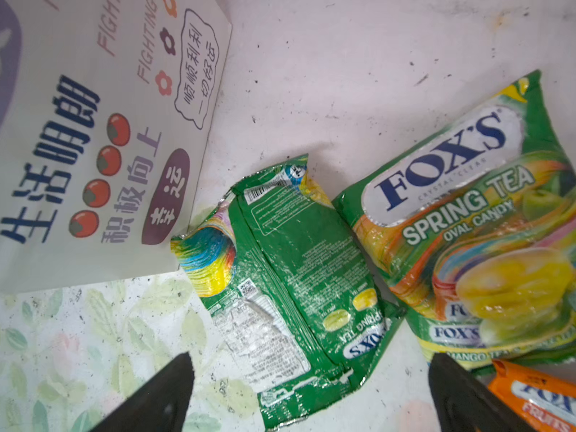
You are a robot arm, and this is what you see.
Relative to the TCP, is the Spring Tea packet @ (x=477, y=232) off to the right? yes
What left/right and up/down correction puts the orange packet @ (x=555, y=406) dead ahead of the jaws? A rough figure will do. right 0.13 m, then down 0.05 m
Say the depth of the green packet @ (x=289, y=280). A rough figure will do. 0.16 m
